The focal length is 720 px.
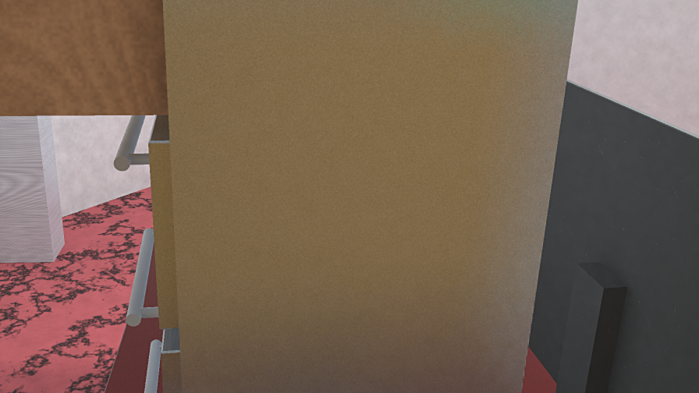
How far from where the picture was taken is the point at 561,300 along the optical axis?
2.725 feet

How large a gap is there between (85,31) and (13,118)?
2.359 m

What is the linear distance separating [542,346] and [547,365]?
0.076 ft

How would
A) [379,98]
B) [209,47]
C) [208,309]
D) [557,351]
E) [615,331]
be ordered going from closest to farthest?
1. [209,47]
2. [379,98]
3. [208,309]
4. [615,331]
5. [557,351]

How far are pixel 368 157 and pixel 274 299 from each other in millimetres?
92

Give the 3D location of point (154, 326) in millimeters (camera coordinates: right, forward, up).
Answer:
(-304, 1124, -203)

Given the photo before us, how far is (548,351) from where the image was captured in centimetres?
86.6

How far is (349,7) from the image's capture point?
1.115 feet

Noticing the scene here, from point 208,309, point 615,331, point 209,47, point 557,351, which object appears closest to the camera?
point 209,47

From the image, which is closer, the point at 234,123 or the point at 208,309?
the point at 234,123

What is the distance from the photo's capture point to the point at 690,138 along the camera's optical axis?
23.55 inches

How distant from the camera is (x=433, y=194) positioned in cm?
38.2

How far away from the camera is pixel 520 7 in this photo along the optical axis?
1.165 ft

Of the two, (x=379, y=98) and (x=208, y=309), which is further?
(x=208, y=309)

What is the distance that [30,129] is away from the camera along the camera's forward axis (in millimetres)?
2478

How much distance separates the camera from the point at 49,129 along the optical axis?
2.611 meters

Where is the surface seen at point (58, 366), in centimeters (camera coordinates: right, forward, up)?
(-82.6, 204.3, -48.3)

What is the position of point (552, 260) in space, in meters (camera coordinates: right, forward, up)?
(0.239, 0.849, -0.076)

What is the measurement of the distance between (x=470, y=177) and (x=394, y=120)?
54 millimetres

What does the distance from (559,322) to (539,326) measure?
0.182 ft

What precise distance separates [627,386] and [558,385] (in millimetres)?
97

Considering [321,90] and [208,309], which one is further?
[208,309]

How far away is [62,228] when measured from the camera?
2770 mm
